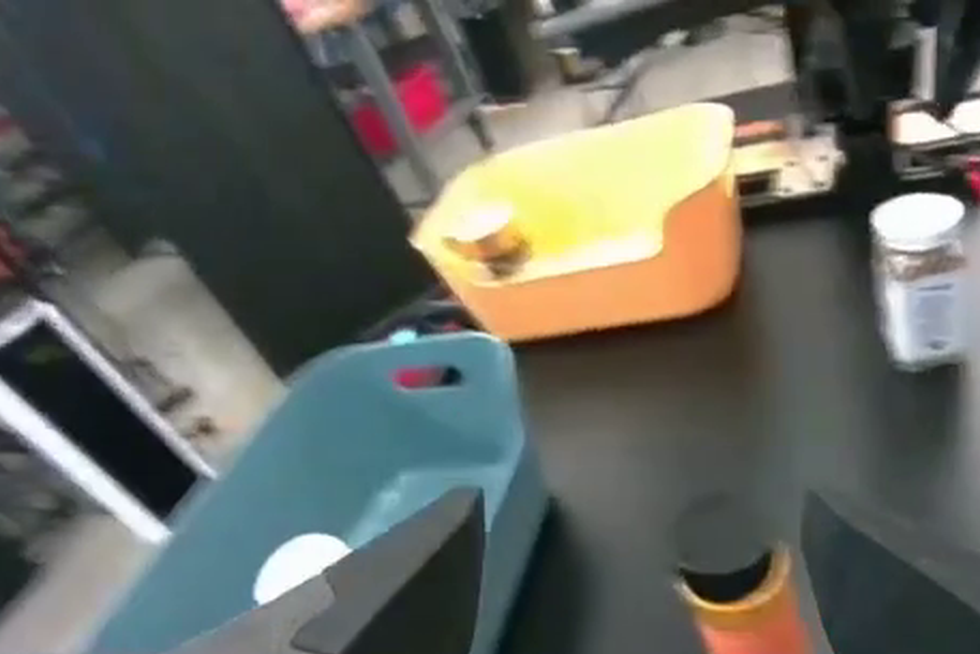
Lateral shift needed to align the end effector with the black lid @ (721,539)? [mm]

46 millimetres right.

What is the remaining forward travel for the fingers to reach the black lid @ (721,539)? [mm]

151 millimetres.

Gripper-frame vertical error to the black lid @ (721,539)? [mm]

98 millimetres down.

